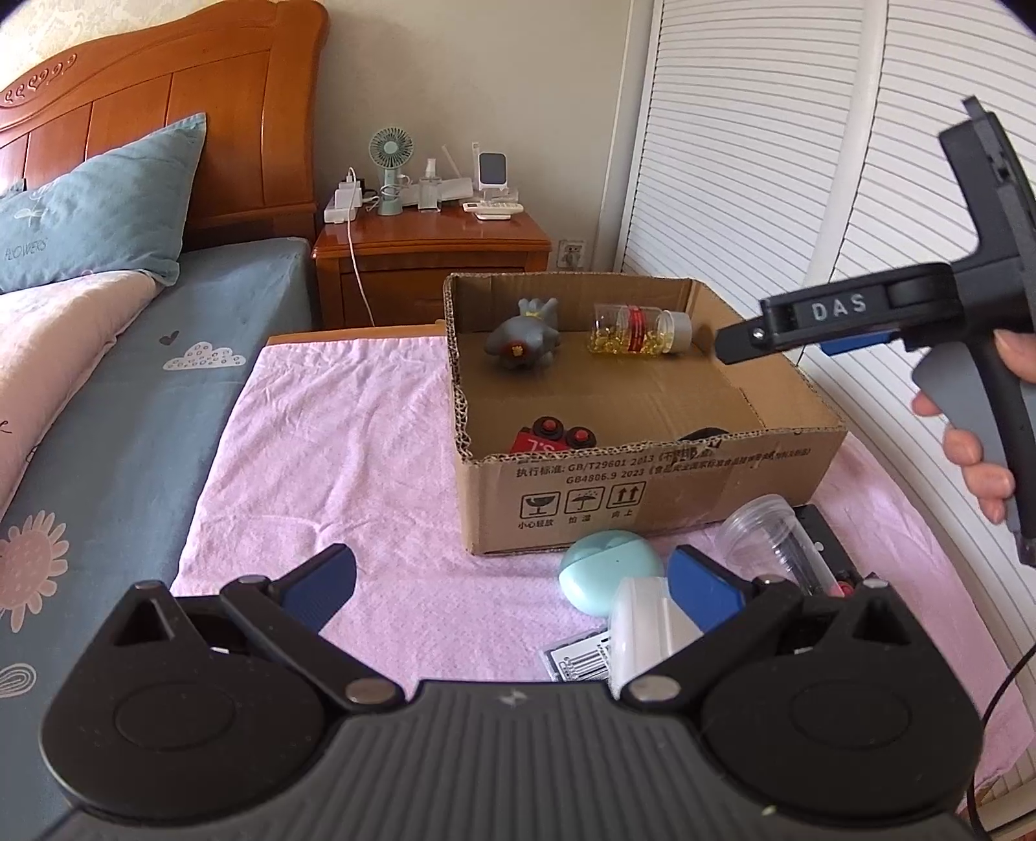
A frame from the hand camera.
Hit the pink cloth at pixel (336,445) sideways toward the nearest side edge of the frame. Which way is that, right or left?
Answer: left
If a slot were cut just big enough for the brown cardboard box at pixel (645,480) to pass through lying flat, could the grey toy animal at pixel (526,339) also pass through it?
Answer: yes
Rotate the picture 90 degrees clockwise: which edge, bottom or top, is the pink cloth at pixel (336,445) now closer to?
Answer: top
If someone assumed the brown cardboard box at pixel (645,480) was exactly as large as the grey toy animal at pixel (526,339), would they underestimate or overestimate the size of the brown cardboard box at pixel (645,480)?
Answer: underestimate
